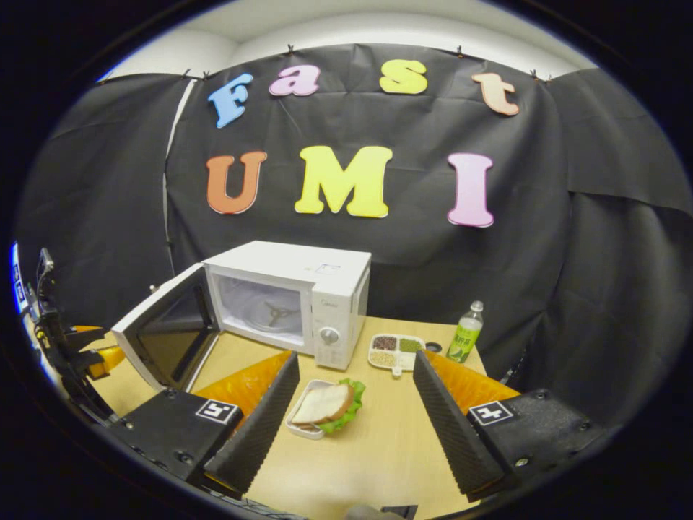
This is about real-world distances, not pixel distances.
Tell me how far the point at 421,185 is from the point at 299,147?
0.500 m

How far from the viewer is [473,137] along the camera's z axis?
0.653m

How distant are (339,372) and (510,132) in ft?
3.615

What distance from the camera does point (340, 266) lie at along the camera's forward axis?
565mm

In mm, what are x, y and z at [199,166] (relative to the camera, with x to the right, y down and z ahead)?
(-601, -437, 727)

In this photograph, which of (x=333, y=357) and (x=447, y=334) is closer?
(x=333, y=357)

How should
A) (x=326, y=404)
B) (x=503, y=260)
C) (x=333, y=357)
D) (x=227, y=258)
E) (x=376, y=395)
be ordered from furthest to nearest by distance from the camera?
(x=503, y=260) > (x=227, y=258) > (x=333, y=357) > (x=376, y=395) > (x=326, y=404)

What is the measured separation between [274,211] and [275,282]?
475mm

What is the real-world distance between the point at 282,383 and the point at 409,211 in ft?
2.535

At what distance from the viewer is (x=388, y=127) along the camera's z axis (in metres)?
0.730

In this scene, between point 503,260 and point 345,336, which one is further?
point 503,260

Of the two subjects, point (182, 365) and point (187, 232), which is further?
point (187, 232)

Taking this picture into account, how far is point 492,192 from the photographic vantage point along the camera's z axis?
679mm

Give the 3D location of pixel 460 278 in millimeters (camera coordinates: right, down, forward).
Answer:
(423, 76, 782)

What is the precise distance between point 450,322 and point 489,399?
33.81 inches

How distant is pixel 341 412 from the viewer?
27.6 centimetres

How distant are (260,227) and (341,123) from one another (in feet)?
1.882

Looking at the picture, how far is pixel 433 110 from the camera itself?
66.5 centimetres

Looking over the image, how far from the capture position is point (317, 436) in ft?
0.940

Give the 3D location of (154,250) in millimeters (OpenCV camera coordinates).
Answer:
(-823, -51, 727)

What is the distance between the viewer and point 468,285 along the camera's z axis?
77.8 cm

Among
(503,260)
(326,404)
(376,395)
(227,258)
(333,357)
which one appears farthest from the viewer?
(503,260)

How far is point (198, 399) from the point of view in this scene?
0.214 feet
